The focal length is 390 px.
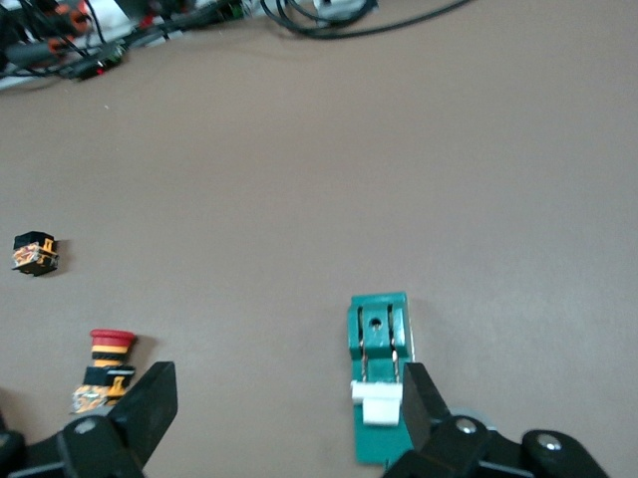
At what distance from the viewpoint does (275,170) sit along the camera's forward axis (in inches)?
16.27

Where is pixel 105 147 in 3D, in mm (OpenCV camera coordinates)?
(-289, -128, 511)

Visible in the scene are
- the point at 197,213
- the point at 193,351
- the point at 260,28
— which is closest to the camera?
the point at 193,351

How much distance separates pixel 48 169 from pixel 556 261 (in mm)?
616

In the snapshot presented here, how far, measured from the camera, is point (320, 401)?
0.310 metres

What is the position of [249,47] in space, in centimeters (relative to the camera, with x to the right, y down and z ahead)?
(-9.5, -25.9, 50.6)

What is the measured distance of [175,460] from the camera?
325mm

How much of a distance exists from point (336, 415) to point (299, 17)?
467 millimetres

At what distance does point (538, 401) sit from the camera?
10.58 inches

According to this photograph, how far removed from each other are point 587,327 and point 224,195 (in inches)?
13.76

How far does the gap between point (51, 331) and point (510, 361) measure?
453mm

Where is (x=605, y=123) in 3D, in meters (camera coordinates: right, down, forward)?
(0.246, -0.104, 0.332)

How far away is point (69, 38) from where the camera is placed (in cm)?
62.3

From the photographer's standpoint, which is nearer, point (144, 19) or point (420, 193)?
point (420, 193)

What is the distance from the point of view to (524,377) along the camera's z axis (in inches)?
10.89

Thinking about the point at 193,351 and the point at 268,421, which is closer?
the point at 268,421

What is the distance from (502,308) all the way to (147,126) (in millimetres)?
468

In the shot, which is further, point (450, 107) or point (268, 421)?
point (450, 107)

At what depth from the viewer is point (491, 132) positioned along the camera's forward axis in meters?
0.359

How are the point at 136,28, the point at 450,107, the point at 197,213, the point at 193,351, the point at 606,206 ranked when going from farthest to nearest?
1. the point at 136,28
2. the point at 197,213
3. the point at 450,107
4. the point at 193,351
5. the point at 606,206

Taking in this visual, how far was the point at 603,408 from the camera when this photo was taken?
25.7 centimetres

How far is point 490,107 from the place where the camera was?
0.370m

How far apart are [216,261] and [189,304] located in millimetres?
49
